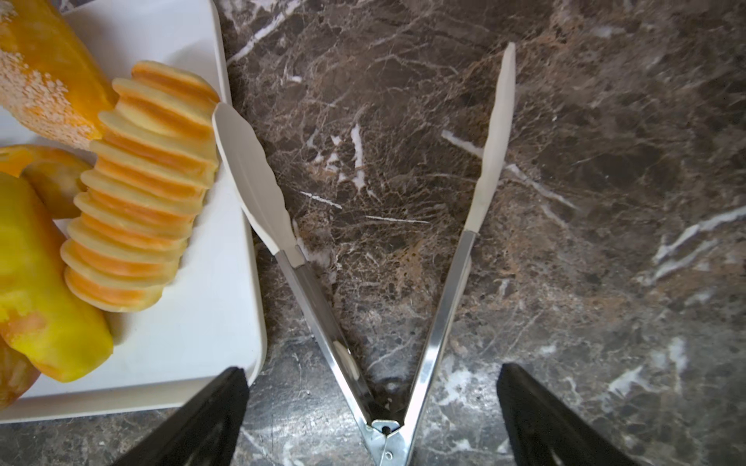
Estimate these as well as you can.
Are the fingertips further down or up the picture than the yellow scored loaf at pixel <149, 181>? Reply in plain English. In the picture, the fingertips appear further down.
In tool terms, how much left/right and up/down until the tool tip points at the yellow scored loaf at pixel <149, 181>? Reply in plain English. The sideways and vertical offset from the gripper's axis to the yellow scored loaf at pixel <149, 181> is 5.0 inches to the left and 1.7 inches up.
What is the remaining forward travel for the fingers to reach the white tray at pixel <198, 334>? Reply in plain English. The forward offset of the white tray at pixel <198, 334> from the gripper's fingertips along the gripper's pointing direction is 2.9 inches.
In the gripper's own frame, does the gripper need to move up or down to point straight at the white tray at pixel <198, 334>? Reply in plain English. For pointing at the white tray at pixel <198, 334>, the required vertical shift in the gripper's own frame is down.
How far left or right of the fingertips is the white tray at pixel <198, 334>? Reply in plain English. Seen from the wrist camera, the white tray at pixel <198, 334> is offset from the fingertips by 4.8 inches to the left.
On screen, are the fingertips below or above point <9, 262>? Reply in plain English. The fingertips appear below point <9, 262> in the image.
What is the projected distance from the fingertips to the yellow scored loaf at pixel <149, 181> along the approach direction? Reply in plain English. The gripper's remaining advance to be level with the yellow scored loaf at pixel <149, 181> is 3.4 inches.
